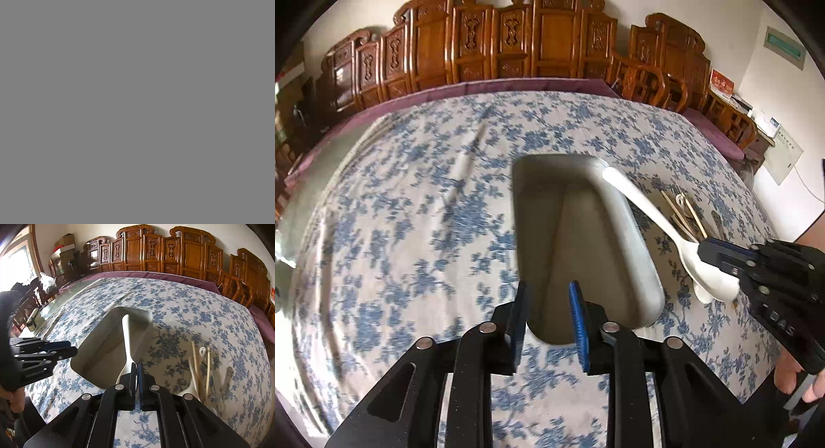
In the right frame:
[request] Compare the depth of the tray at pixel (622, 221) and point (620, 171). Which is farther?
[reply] Point (620, 171).
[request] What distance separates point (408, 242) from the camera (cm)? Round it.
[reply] 22 cm.
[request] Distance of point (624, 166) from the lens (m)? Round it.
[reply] 0.34 m.
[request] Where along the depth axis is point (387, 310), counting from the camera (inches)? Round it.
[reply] 7 in.
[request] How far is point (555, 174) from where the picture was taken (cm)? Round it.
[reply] 27 cm.
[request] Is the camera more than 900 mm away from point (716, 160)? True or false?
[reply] False.
